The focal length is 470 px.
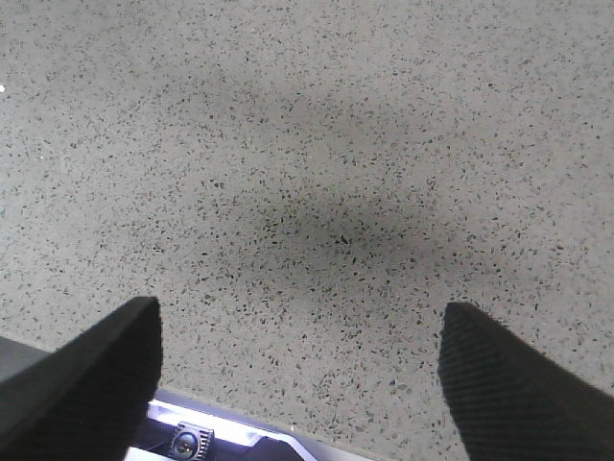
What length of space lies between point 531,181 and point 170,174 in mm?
215

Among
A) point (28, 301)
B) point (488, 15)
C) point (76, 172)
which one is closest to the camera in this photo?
point (28, 301)

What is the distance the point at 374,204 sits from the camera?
0.277 metres

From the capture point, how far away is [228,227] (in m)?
0.277

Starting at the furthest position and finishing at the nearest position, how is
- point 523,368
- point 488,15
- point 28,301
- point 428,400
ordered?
point 488,15 > point 28,301 > point 428,400 > point 523,368

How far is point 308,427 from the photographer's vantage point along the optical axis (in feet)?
0.786

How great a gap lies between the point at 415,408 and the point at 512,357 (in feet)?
0.549

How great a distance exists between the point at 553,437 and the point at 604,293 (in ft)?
0.718

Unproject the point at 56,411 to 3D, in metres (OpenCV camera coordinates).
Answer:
(-0.036, 0.028, 0.069)

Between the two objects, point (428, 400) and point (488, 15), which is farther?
point (488, 15)

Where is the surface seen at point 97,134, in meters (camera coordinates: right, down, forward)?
(-0.132, -0.054, 0.303)

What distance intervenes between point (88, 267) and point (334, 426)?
0.163m

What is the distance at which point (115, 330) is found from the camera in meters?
0.093

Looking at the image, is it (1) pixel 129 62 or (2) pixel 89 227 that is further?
(1) pixel 129 62

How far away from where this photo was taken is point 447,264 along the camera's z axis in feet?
0.860

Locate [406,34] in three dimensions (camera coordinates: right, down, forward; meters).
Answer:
(0.068, -0.123, 0.315)

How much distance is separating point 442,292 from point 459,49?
160mm

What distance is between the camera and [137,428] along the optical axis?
103mm

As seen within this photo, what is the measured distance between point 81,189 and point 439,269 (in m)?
0.218

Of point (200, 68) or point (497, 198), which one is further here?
point (200, 68)

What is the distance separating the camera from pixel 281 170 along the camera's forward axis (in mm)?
288

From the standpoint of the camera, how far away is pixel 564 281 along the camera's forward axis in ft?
0.839

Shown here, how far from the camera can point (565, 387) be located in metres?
0.078
